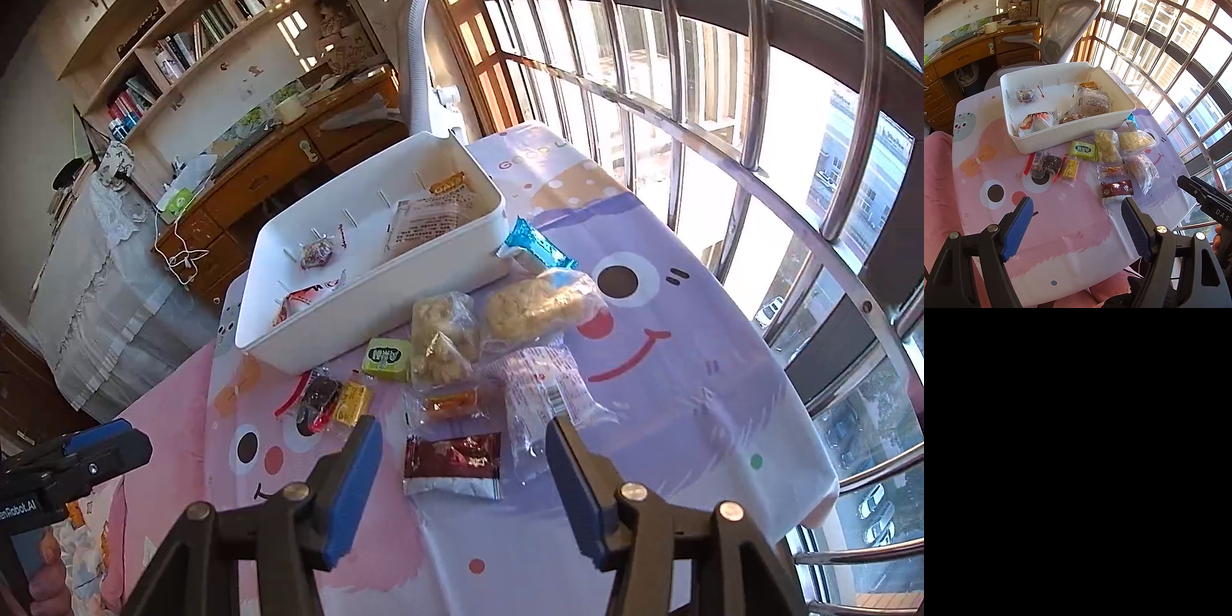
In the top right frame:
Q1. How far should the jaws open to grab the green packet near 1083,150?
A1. The green packet near 1083,150: about 42 millimetres.

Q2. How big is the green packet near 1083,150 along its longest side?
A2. That's around 67 millimetres.

